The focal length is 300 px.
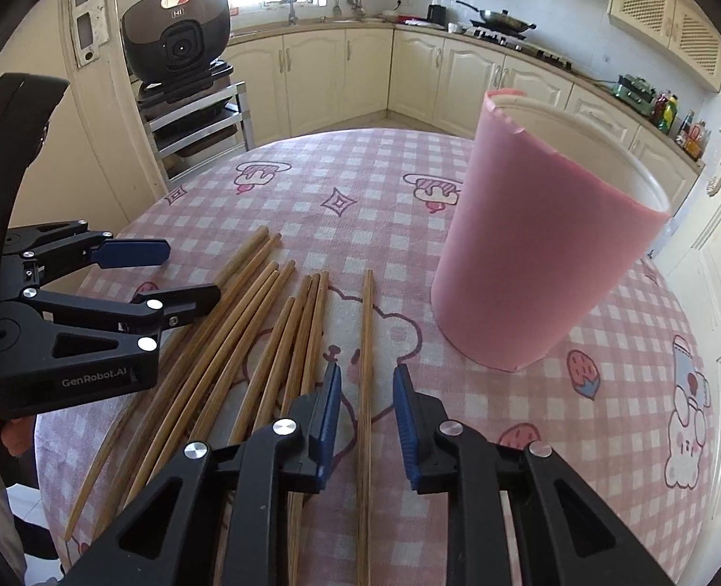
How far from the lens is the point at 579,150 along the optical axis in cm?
9.4

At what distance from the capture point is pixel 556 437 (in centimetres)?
11.3

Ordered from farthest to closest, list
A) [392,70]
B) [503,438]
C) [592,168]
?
[392,70], [503,438], [592,168]

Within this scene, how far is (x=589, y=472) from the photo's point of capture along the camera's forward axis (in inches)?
3.85

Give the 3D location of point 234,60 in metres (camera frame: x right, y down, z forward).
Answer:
(-0.587, -1.081, 0.957)

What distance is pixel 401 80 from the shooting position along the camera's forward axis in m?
1.669

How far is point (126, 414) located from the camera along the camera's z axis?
0.366ft

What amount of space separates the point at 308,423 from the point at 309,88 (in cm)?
179.7

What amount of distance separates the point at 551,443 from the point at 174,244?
26.7 cm

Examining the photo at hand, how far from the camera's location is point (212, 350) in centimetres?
13.5

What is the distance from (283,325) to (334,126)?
6.320 feet

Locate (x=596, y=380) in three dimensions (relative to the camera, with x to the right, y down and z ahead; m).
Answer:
(0.141, 0.051, 0.129)

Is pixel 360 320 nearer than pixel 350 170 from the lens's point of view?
Yes

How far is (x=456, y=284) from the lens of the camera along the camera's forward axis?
0.126 meters

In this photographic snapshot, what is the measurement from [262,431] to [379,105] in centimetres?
226.7

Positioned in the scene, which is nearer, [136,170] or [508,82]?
[136,170]

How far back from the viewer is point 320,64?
1.298m

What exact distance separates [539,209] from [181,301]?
153 millimetres

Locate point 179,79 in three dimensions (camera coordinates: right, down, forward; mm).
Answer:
(-451, -531, 482)

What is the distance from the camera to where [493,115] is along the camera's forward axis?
0.235 ft

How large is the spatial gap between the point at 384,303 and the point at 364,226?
0.062 metres

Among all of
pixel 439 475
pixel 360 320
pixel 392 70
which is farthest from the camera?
pixel 392 70

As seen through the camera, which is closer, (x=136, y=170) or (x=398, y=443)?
(x=398, y=443)
